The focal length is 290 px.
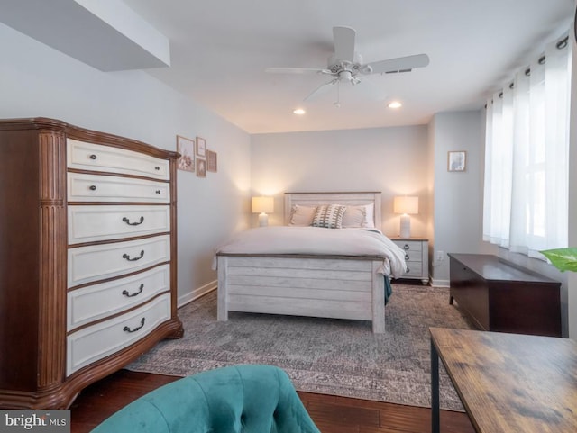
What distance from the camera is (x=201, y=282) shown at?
144 inches

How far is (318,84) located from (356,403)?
8.86 feet

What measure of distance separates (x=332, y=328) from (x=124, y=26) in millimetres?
2700

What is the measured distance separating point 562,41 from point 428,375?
2442 mm

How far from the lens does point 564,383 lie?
718 millimetres

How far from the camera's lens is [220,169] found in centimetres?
409

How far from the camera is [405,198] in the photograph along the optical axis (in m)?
4.20

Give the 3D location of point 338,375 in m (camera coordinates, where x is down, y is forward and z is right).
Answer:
(1.02, 1.87, 0.32)

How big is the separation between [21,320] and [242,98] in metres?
2.80

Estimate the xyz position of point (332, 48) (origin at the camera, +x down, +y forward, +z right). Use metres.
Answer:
(-1.31, 2.28, 0.34)

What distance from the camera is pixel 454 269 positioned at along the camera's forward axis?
3.07 meters

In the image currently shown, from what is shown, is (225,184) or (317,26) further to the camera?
(225,184)

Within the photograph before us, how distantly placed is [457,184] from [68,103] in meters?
4.18

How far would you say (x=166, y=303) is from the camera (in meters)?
2.25

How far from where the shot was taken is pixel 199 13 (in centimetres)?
186

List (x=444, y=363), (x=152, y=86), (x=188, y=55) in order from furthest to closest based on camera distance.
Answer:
(x=152, y=86)
(x=188, y=55)
(x=444, y=363)

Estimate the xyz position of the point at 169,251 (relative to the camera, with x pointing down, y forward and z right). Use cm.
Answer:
(27, 227, -92)

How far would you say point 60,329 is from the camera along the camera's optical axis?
1465 millimetres

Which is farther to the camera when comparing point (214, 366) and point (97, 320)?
point (214, 366)

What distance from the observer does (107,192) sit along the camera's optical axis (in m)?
1.69

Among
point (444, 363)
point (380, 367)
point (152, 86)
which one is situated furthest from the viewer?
point (152, 86)

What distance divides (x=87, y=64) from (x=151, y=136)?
0.78 metres
